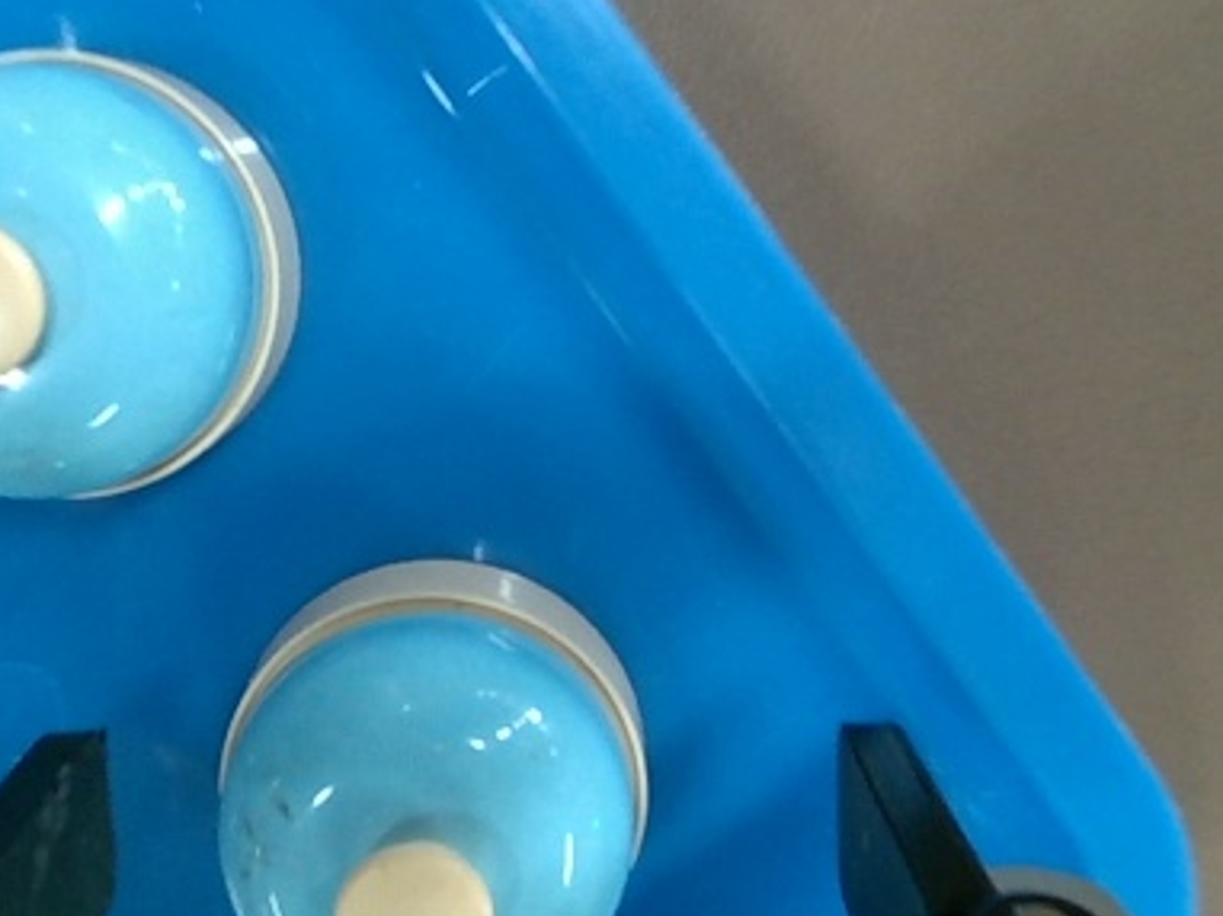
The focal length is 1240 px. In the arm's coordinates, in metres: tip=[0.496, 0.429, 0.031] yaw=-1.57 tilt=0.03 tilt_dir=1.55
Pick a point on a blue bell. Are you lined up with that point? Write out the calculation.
Blue bell: at (437, 840)
Where the gripper would land: (473, 750)
Offset right in the picture ≈ -0.004 m
Offset up in the picture ≈ -0.009 m
Picture right, in the arm's axes = (cos(yaw), sin(yaw)) = (cos(-1.57), sin(-1.57)) = (0.001, -1.000)
Picture up, in the arm's axes = (-sin(yaw), cos(yaw)) = (1.000, 0.001)
Move = offset right · picture right + offset up · picture up = -0.004 · (0.001, -1.000) + (-0.009) · (1.000, 0.001) = (-0.009, 0.004) m
Goal = tip + move = (0.496, 0.429) + (-0.009, 0.004) = (0.487, 0.433) m
Length of the move = √((-0.009)² + 0.004²) = 0.010 m
Lined up (within 0.02 m)? 0.010 < 0.02, so yes
